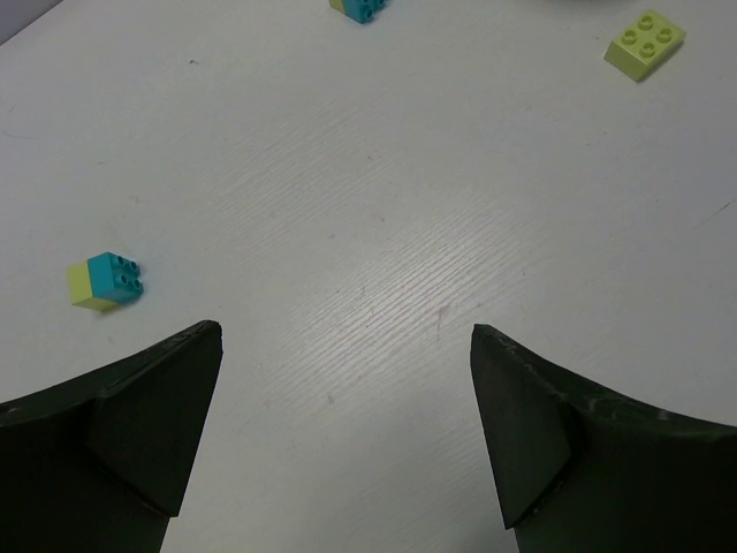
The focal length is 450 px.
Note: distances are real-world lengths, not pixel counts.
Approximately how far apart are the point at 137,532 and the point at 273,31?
1.382ft

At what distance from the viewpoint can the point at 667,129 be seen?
0.323m

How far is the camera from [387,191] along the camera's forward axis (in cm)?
35.2

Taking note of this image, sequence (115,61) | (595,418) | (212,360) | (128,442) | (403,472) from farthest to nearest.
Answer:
(115,61)
(403,472)
(212,360)
(128,442)
(595,418)

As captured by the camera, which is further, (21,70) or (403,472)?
(21,70)

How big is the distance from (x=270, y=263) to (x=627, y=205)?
0.870 feet

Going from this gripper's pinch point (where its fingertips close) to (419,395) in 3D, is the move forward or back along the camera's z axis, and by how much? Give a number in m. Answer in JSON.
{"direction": "forward", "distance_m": 0.164}

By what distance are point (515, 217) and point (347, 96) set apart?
0.172m

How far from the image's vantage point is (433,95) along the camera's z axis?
36.4 cm

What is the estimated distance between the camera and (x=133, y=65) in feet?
1.413

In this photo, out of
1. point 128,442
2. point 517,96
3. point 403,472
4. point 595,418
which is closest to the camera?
point 595,418

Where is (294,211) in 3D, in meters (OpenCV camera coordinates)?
(-0.053, -0.056, 0.363)

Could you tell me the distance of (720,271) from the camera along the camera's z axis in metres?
0.296

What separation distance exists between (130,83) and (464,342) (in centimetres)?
38.8

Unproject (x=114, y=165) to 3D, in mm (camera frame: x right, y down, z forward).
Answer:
(-223, -105, 407)

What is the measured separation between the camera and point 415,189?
1.143ft

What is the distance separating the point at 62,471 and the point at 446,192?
30.9 centimetres

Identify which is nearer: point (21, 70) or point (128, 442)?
point (128, 442)

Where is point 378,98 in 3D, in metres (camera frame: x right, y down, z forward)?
(0.015, -0.151, 0.373)

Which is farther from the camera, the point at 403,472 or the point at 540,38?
the point at 540,38

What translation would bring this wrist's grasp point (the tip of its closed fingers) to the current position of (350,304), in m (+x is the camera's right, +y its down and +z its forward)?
(-0.002, 0.001, 0.188)

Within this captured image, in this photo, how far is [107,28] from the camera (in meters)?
0.448

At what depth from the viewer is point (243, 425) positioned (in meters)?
0.331

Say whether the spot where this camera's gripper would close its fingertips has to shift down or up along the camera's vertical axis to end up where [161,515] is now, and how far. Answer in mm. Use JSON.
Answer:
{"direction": "down", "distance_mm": 40}

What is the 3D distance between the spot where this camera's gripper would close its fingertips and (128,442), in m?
0.073

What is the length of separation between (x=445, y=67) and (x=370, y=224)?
0.479 feet

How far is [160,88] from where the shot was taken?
41.8 cm
